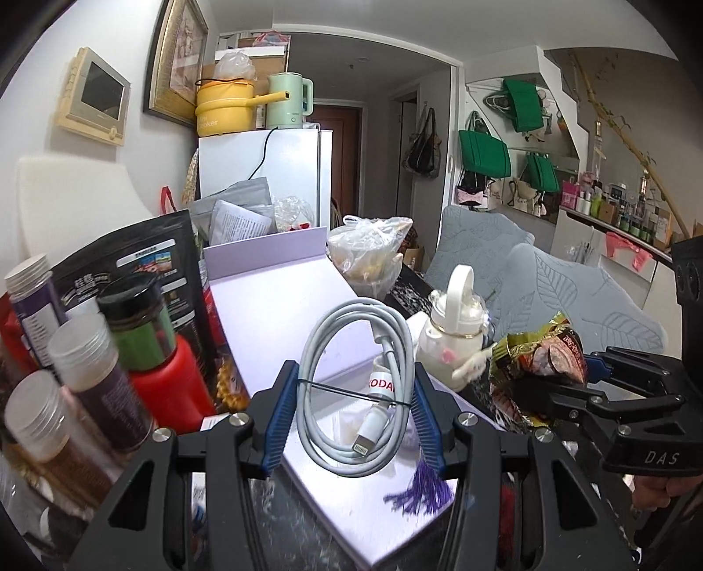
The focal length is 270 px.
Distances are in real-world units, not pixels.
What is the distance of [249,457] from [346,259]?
45.2cm

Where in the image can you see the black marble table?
(290,532)

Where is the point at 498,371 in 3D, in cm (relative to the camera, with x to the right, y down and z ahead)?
(7.3, 3.7, 11.6)

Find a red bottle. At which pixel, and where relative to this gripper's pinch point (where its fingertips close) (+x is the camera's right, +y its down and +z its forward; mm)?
(171, 387), offset (-173, 53, 79)

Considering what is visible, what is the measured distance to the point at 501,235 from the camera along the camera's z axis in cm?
79.9

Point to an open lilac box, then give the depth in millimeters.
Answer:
(281, 316), 385 millimeters

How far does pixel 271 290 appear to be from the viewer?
410mm

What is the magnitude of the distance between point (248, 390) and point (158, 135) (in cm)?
77.2

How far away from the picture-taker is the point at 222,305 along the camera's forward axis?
0.368 meters

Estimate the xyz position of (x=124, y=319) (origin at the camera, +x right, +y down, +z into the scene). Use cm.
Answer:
(-19.1, 1.9, 16.9)

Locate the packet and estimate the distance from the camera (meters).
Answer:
(540, 365), 0.099 meters

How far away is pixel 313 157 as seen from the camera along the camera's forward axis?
2.987 ft

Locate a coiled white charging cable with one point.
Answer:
(358,391)

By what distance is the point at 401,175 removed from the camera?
287.2cm

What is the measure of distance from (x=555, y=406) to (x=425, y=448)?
72 millimetres

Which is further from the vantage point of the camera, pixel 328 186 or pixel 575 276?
pixel 328 186

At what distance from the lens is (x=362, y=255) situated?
0.494 m

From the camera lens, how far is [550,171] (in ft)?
5.784

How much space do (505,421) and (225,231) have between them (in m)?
0.556

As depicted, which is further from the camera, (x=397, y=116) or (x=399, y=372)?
(x=397, y=116)

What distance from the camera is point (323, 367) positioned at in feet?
1.147

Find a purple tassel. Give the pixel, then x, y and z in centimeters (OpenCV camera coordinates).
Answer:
(422, 486), at (8.3, 21.9, 24.9)

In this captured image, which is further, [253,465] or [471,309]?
[471,309]
